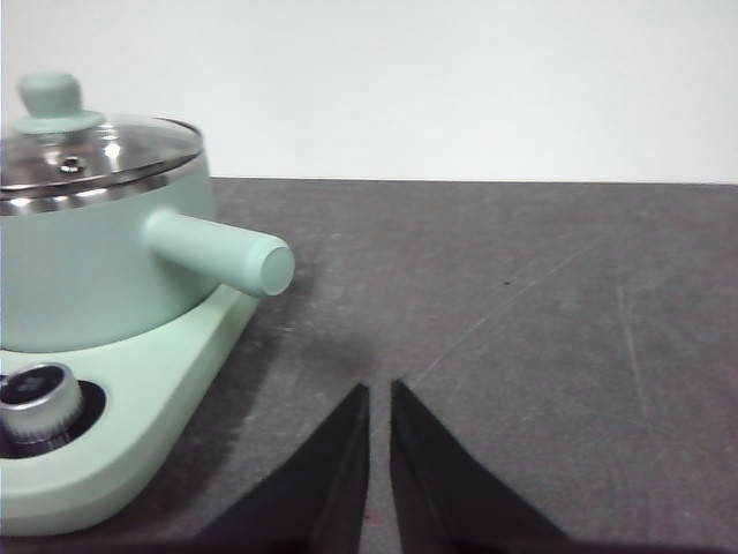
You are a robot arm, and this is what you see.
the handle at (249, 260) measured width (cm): 2.7
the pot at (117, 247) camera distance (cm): 27.4
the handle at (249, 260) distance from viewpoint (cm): 24.3
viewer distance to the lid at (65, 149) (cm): 27.5
